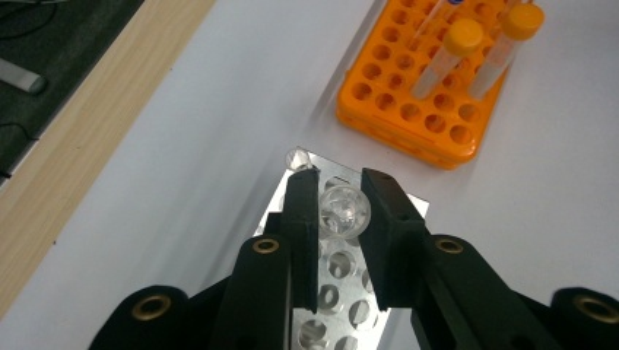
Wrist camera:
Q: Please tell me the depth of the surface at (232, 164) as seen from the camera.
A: It's roughly 12 inches from the lens.
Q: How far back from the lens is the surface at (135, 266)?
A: Depth: 11 inches.
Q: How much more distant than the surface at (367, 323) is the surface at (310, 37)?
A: Close to 6 inches.
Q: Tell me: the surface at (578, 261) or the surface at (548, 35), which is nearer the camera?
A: Pretty sure it's the surface at (578, 261).
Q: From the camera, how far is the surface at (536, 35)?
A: Depth: 14 inches.
